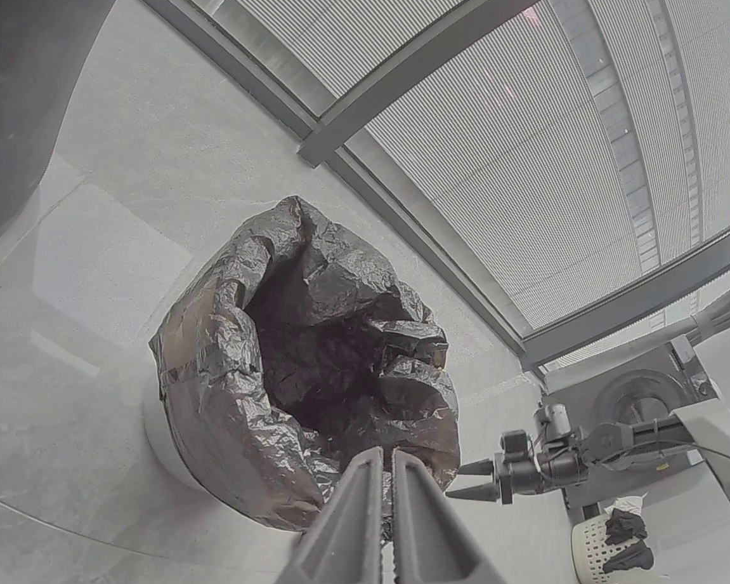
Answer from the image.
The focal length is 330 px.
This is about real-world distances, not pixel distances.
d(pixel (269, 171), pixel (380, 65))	36.4 centimetres
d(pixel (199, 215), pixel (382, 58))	57.8 centimetres
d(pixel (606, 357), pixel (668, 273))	51.9 centimetres
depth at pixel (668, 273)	109.2 centimetres
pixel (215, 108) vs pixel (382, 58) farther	pixel (382, 58)
